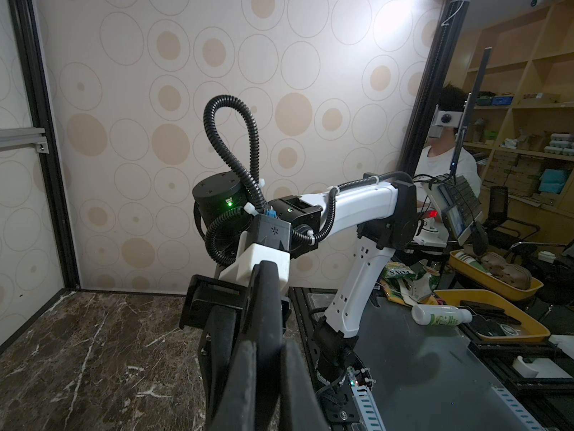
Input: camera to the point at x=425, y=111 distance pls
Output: 70.9 centimeters.
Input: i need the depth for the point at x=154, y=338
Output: 58.6 centimeters.
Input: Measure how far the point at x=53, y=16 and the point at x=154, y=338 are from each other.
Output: 77.0 centimeters.
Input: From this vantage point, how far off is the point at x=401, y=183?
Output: 42.7 centimeters.
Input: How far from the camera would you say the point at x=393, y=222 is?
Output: 45.5 centimeters.
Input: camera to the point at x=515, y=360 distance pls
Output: 73.4 centimeters.
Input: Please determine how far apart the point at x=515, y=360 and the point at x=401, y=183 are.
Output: 68.8 centimeters.
